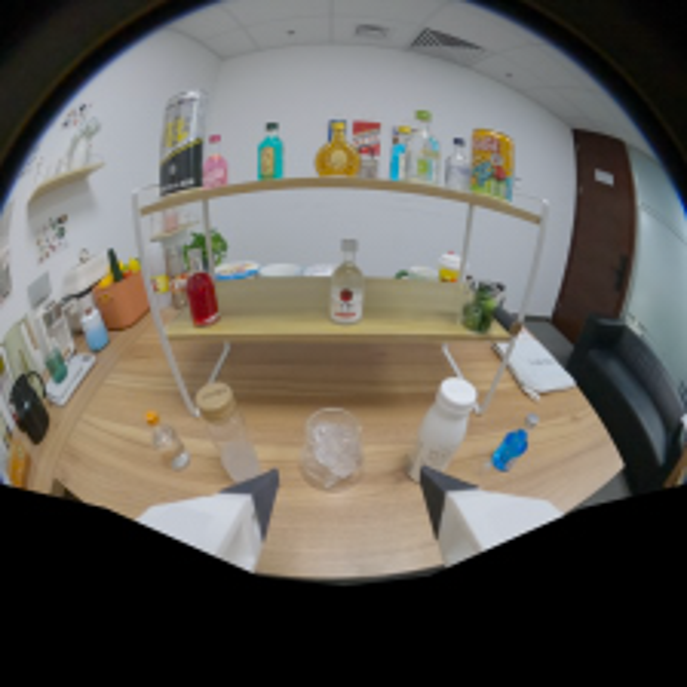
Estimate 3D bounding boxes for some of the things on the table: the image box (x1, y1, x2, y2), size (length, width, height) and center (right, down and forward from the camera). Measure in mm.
- white bottle: [196, 383, 261, 482]; [42, 39, 144]; [-122, 114, 268] mm
- white bottle: [408, 377, 475, 482]; [46, 32, 156]; [102, 113, 271] mm
- small bottle with orange cap: [144, 411, 190, 469]; [44, 25, 98]; [-231, 132, 276] mm
- small blue bottle: [491, 414, 540, 472]; [39, 30, 99]; [234, 138, 292] mm
- glass of ice: [301, 408, 362, 491]; [75, 71, 75]; [-15, 133, 309] mm

